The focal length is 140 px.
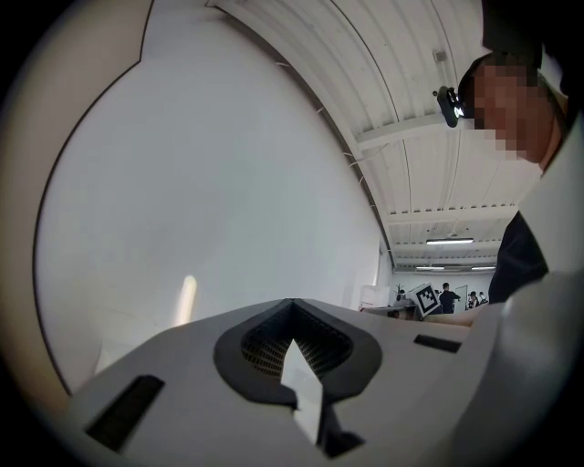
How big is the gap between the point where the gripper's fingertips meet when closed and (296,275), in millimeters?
713

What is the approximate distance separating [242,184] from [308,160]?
0.61m

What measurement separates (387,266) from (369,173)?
4085mm

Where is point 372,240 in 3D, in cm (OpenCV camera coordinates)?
(151.9, 12.9, 238.9)

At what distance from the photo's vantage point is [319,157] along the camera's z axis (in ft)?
3.57

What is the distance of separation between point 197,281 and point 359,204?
1.97 metres

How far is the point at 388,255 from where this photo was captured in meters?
4.47

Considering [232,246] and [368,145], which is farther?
[368,145]

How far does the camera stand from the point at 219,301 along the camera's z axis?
0.47 meters

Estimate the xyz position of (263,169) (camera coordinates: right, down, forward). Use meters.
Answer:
(-0.146, -0.327, 0.656)

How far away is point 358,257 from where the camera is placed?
1666 mm

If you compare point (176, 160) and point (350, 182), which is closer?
point (176, 160)

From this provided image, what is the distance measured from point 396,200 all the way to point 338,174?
5.526 feet

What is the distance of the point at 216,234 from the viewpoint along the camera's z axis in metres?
0.49

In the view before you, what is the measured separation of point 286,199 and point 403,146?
5.720ft

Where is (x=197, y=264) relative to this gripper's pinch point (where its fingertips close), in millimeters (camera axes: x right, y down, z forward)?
(-342, 55, 318)

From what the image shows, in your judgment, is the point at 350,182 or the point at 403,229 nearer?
the point at 350,182

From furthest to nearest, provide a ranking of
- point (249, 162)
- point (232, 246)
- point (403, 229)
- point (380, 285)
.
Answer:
point (380, 285) > point (403, 229) > point (249, 162) > point (232, 246)

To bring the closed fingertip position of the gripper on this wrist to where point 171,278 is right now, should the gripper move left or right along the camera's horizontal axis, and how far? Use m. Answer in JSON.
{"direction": "left", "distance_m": 0.407}

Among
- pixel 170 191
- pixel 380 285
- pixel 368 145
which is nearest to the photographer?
pixel 170 191

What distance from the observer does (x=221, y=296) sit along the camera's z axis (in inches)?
18.88

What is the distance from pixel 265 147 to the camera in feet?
2.18

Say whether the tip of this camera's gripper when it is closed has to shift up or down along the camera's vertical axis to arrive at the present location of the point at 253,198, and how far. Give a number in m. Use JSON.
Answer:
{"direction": "up", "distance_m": 0.215}

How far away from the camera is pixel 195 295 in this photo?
411 millimetres

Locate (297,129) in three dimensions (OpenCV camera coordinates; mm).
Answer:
(36, -764, 878)

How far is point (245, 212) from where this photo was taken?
22.89 inches

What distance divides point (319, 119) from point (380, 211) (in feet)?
6.46
